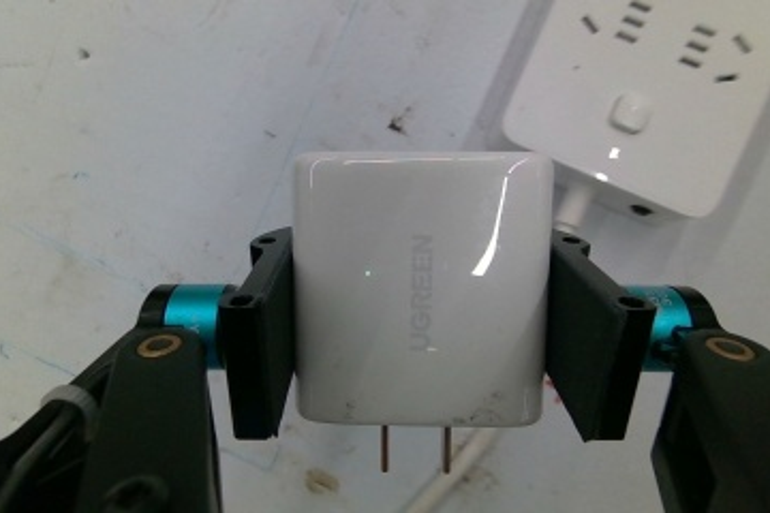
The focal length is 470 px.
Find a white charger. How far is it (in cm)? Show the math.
Position in the image: (424, 225)
Endpoints: (423, 154), (423, 424)
Apparent size = 424 - 154 = 270 px
Real size ≈ 5.5 cm
Depth = focal length · real size / apparent size = 470 · 5.5 / 270 = 9.6 cm
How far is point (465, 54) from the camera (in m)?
0.208
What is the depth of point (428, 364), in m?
0.094
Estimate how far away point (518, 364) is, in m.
0.094
